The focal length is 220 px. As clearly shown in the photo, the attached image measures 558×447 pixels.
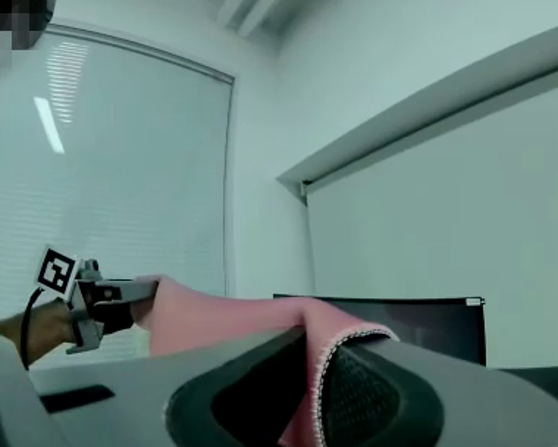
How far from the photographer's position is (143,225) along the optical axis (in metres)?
0.779

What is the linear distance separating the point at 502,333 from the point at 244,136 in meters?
1.311

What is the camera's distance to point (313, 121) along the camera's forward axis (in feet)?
3.113

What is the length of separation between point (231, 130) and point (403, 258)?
0.970 meters

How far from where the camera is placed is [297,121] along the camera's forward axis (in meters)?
1.057

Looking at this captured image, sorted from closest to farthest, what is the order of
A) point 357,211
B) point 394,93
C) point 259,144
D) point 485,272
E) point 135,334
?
point 485,272 < point 394,93 < point 135,334 < point 357,211 < point 259,144

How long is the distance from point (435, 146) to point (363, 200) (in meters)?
0.352

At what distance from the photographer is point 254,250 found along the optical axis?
998 mm

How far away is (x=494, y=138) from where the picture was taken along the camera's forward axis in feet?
1.481

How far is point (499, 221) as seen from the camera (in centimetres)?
44.4

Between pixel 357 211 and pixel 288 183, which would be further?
pixel 288 183

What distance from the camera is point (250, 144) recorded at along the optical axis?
1104 millimetres

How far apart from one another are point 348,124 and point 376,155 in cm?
17.5

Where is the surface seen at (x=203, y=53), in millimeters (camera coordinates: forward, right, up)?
(1043, -451, 934)

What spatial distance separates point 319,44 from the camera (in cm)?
96.9

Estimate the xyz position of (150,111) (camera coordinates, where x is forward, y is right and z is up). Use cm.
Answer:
(86.6, -57.9, 48.4)

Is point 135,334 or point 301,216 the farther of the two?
point 301,216

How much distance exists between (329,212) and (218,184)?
20.85 inches

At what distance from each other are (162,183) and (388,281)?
95.6cm

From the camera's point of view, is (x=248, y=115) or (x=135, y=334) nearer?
(x=135, y=334)

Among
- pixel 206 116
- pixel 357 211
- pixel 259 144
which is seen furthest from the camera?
pixel 259 144

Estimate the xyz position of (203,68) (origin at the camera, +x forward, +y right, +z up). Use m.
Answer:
(1.038, -0.431, 0.825)

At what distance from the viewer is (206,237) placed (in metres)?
0.905
